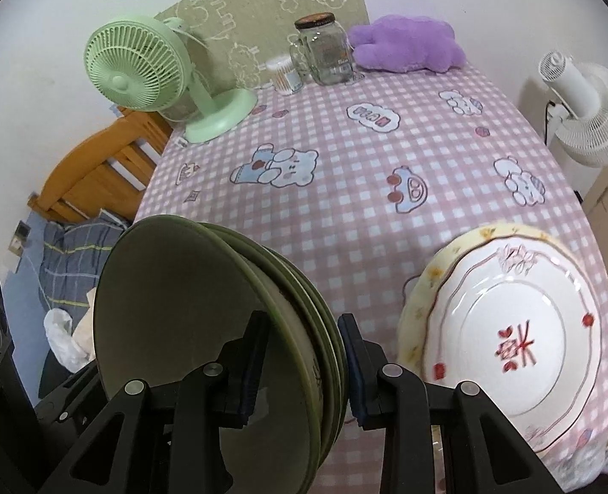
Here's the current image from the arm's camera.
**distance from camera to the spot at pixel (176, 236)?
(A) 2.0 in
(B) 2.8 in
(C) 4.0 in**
(C) 4.0 in

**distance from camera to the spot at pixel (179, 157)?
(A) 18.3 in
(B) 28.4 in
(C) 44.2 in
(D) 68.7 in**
(A) 18.3 in

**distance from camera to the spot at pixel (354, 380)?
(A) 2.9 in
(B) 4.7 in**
(A) 2.9 in

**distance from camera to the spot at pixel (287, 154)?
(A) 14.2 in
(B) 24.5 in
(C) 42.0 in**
(A) 14.2 in

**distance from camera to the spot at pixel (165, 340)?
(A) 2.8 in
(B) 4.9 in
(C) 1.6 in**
(B) 4.9 in

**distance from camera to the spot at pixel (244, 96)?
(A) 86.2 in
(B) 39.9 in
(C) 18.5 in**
(C) 18.5 in

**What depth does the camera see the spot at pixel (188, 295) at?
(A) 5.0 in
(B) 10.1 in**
(A) 5.0 in

